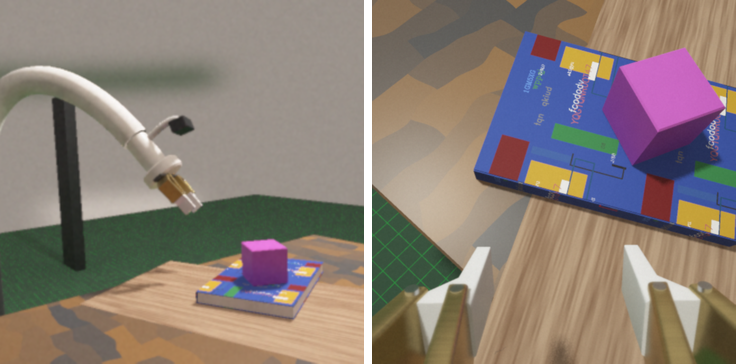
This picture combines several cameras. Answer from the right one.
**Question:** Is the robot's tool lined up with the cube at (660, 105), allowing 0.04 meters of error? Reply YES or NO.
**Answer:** NO

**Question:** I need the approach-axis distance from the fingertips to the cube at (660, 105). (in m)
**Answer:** 0.115 meters

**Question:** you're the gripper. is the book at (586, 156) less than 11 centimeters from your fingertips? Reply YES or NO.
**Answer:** NO

